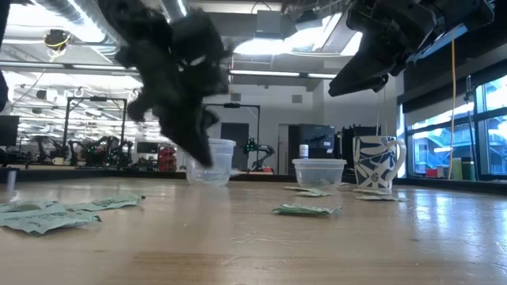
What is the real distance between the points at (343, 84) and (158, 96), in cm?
23.3
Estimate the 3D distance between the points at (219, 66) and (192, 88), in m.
0.048
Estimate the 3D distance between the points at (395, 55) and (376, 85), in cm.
7.0
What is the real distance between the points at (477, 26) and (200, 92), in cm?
38.4
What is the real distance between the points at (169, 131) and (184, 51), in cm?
12.2
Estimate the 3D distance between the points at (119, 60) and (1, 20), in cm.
20.3
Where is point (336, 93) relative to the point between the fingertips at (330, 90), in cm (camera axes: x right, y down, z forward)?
1.1, 0.2, 0.9
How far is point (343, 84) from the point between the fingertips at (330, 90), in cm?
2.5
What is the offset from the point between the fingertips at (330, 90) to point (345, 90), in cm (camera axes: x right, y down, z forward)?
2.4, -0.1, 0.7
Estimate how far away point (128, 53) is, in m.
0.380
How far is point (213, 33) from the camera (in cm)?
37.9
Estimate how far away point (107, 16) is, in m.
0.366
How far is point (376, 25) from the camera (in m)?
0.352
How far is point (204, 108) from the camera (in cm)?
43.0
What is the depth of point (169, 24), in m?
0.378
